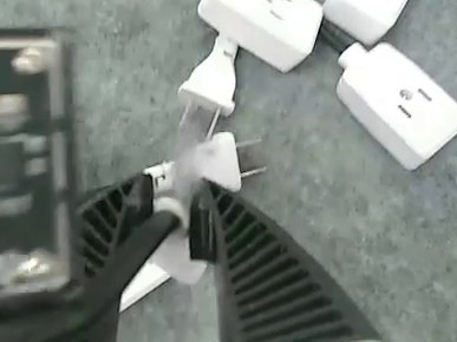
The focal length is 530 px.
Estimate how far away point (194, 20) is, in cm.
24.4
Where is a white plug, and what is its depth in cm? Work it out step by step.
Location: (409, 114)
Edge pixels: (346, 50), (442, 146)
Size in pixels = √((442 - 346)² + (146 - 50)²) = 136 px
True size ≈ 5.6 cm
Depth = focal length × true size / size in pixels = 530 × 5.6 / 136 = 21.8 cm
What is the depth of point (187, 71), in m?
0.24
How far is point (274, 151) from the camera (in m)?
0.23
